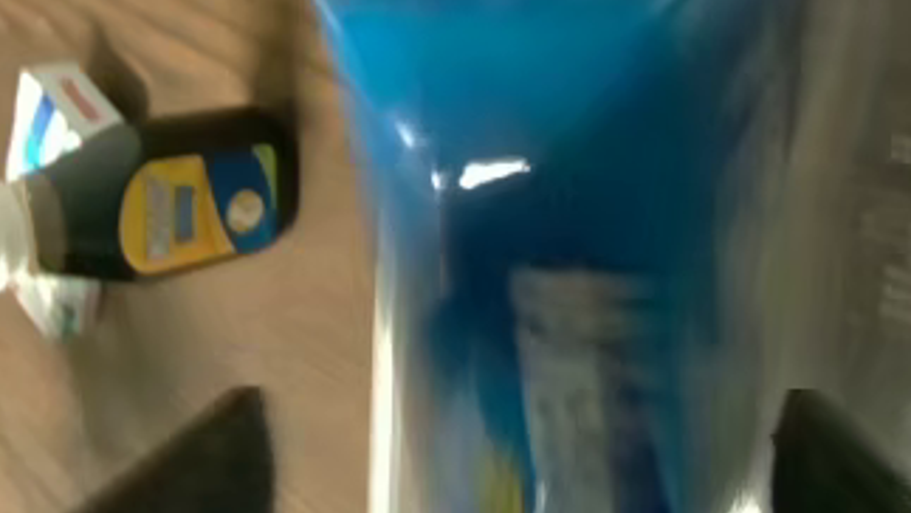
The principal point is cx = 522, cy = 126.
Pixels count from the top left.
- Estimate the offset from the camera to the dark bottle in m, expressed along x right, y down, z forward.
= (-0.107, 0.022, 0.278)
